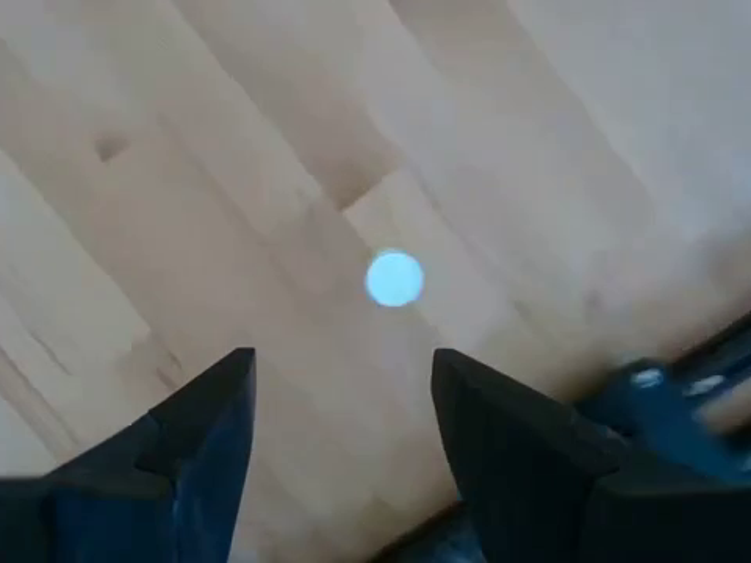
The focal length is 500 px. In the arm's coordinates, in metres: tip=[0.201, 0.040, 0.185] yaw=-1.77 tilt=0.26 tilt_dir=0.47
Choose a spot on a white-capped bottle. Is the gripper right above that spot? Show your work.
White-capped bottle: at (395, 279)
Spot straight below the gripper: (377, 258)
Error right in the image ≈ 0.011 m
Error up in the image ≈ -0.012 m
Image right, in the arm's axes = (cos(yaw), sin(yaw)) = (cos(-1.77), sin(-1.77)) = (-0.198, -0.980)
Image up, in the arm's axes = (-sin(yaw), cos(yaw)) = (0.980, -0.198)
Move = error right × image right + error up × image up = 0.011 × (-0.198, -0.980) + (-0.012) × (0.980, -0.198) = (-0.014, -0.008) m
New position = tip + move = (0.201, 0.040) + (-0.014, -0.008) = (0.187, 0.032) m
Distance to move = √((-0.014)² + (-0.008)²) = 0.016 m
Lined up (within 0.02 m)? 0.016 < 0.02, so yes
